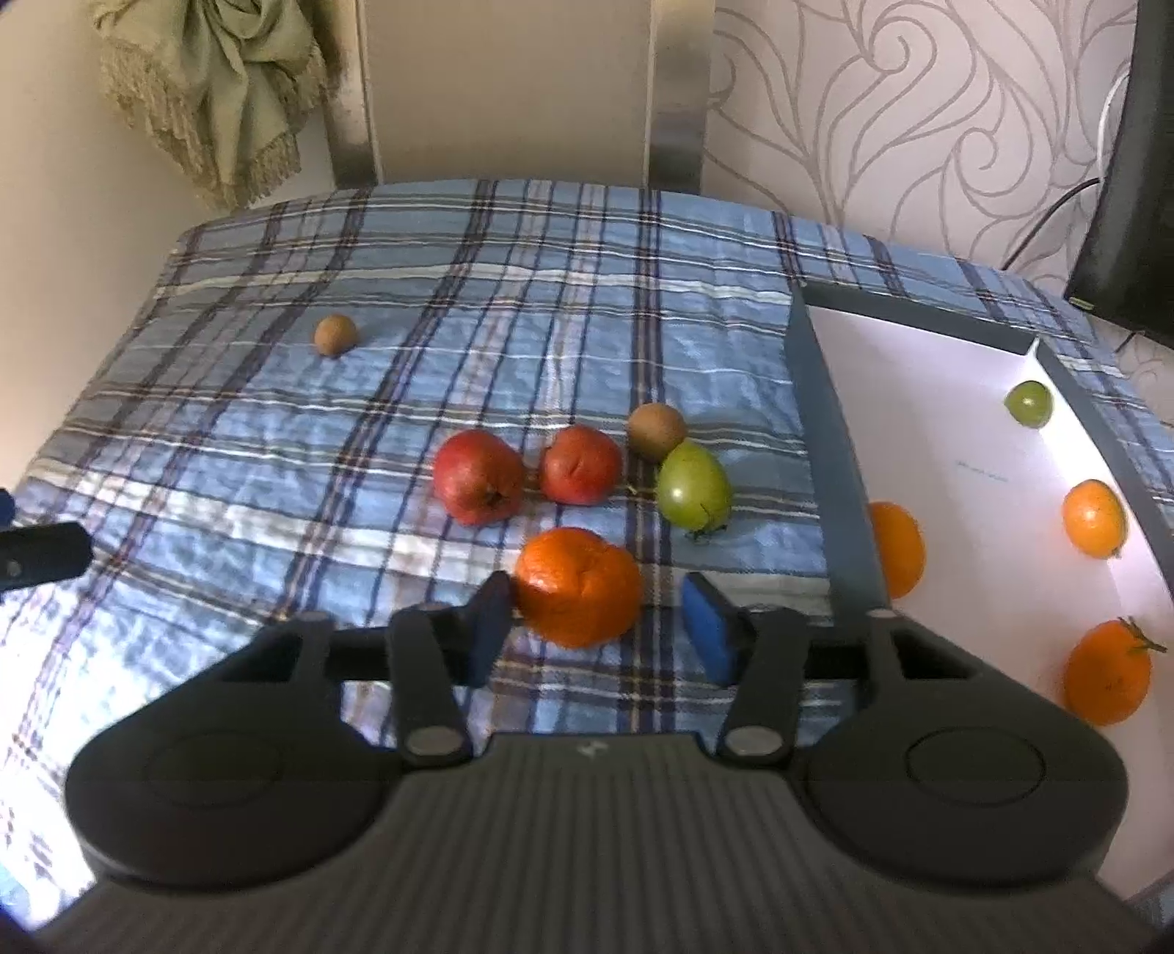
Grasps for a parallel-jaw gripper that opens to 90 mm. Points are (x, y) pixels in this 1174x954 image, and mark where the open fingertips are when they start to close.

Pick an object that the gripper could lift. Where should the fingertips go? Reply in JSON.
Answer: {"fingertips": [[308, 337], [373, 339]]}

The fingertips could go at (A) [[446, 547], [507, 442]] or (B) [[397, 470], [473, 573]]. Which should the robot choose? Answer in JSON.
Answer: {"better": "A", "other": "slips"}

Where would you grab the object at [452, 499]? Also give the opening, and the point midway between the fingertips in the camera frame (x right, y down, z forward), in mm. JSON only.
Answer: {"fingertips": [[424, 440], [525, 564]], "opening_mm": 76, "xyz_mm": [-47, 17, 199]}

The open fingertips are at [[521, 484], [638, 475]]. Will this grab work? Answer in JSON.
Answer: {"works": false, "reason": "blocked"}

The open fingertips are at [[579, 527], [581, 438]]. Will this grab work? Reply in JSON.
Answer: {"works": true}

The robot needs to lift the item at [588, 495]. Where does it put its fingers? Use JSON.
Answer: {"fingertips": [[591, 556], [595, 418]]}

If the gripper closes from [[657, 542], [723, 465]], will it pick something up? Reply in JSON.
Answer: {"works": true}

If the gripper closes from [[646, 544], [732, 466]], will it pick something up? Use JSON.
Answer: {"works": true}

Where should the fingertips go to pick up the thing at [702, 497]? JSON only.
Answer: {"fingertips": [[635, 514], [737, 484]]}

